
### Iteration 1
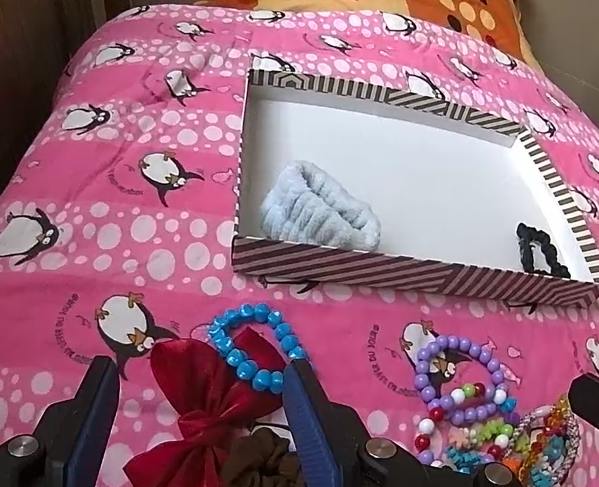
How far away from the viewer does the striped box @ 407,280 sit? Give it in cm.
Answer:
approximately 27.1 cm

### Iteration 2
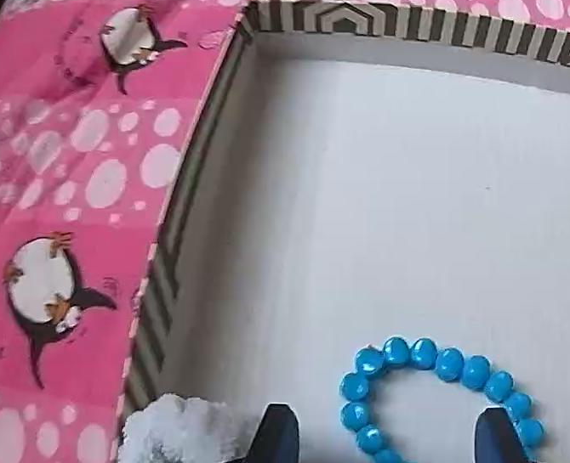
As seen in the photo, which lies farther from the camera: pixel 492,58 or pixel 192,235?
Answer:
pixel 492,58

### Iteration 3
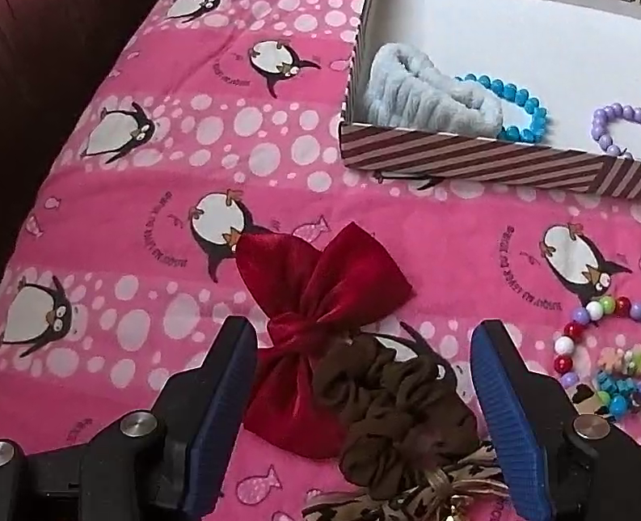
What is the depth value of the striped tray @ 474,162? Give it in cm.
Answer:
approximately 25.3 cm
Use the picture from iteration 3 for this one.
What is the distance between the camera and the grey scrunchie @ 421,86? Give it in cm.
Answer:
approximately 24.3 cm

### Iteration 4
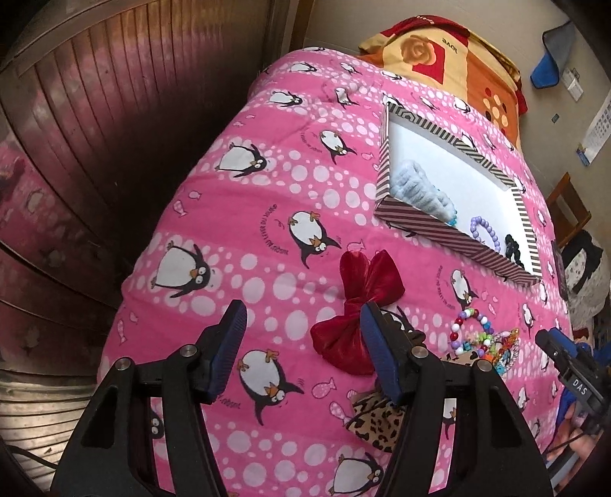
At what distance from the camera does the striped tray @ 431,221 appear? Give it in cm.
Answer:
approximately 21.6 cm

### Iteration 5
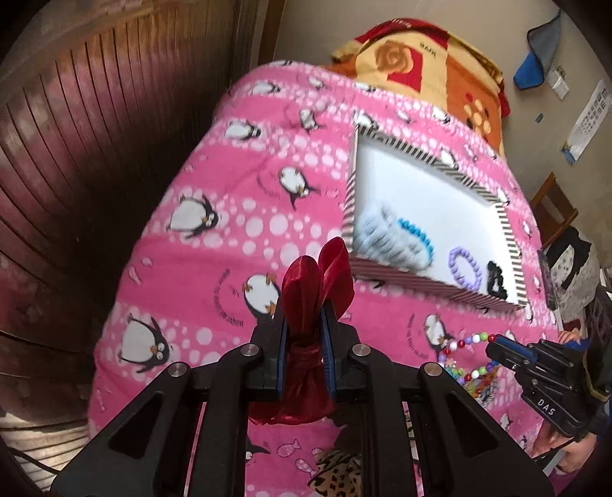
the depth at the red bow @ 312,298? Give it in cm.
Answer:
approximately 10.3 cm
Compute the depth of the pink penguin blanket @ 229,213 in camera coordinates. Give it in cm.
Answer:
approximately 22.5 cm
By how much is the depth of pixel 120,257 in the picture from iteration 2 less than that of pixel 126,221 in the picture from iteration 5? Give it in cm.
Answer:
10.9 cm
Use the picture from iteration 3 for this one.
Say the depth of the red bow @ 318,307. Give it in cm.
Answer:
approximately 22.2 cm
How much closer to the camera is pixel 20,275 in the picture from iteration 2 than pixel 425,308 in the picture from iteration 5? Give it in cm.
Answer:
3.9 cm
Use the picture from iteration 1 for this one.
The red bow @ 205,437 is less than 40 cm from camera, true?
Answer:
yep
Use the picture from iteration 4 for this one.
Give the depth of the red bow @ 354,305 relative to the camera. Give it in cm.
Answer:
approximately 17.4 cm
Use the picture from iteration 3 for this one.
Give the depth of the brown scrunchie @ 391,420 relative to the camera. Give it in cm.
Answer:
approximately 18.2 cm
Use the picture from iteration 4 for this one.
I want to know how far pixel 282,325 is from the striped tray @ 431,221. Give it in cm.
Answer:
approximately 17.6 cm
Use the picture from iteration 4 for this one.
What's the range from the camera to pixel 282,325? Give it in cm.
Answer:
approximately 17.7 cm
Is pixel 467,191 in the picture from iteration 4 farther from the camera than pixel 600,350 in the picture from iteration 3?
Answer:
yep
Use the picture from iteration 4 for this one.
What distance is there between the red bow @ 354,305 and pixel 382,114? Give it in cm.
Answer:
approximately 31.6 cm
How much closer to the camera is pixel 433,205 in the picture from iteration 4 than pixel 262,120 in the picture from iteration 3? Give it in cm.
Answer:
9.2 cm
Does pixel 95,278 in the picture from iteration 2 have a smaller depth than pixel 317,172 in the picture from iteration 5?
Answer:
yep
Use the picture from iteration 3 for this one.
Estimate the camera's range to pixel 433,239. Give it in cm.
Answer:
approximately 25.4 cm
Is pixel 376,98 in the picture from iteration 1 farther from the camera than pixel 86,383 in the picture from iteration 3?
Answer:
yep
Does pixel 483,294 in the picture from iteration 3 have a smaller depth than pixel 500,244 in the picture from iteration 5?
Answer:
yep
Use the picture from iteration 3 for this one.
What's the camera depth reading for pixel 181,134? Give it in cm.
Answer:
approximately 29.8 cm
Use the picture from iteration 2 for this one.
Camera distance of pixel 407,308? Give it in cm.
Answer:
approximately 17.4 cm
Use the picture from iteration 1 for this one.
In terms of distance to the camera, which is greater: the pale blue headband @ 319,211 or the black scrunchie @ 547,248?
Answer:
the black scrunchie
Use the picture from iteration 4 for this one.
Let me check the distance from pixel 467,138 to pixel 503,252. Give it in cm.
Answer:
approximately 27.1 cm
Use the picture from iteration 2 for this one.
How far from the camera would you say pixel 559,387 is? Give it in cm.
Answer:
approximately 15.4 cm
